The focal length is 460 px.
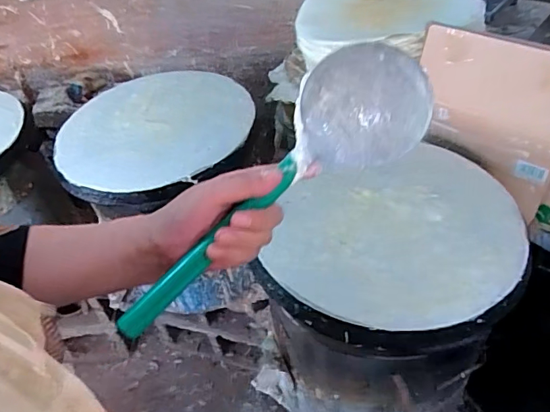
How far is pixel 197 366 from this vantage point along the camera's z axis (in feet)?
4.587

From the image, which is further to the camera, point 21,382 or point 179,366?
point 179,366

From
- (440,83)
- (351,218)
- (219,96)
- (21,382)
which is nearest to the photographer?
(21,382)

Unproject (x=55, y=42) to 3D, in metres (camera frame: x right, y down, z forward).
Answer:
(-0.653, -0.486, 1.341)

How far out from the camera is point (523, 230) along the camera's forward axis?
626 millimetres

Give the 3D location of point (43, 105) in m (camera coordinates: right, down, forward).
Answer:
(-0.638, -0.277, 1.254)

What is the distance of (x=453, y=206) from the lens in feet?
2.130

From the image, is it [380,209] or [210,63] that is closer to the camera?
[380,209]

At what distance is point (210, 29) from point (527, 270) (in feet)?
3.703

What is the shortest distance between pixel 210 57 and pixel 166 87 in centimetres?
50.4

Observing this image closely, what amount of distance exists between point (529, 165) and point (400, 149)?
0.481 metres

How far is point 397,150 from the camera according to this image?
1.308 ft

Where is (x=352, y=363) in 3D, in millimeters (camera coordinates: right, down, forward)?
(100, 205, 607)

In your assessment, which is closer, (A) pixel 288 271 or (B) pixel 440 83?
(A) pixel 288 271

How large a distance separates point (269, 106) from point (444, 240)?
1061 mm

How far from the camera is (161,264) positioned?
37.3 cm

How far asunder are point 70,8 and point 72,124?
0.547 metres

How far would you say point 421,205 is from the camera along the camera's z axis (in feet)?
2.129

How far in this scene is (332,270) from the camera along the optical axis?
1.911 ft

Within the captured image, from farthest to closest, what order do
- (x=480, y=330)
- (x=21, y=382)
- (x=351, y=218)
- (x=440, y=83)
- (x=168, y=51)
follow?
(x=168, y=51), (x=440, y=83), (x=351, y=218), (x=480, y=330), (x=21, y=382)

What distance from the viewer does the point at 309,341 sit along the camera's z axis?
0.623 meters

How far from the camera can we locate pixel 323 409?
2.417 feet

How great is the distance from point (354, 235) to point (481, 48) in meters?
0.369
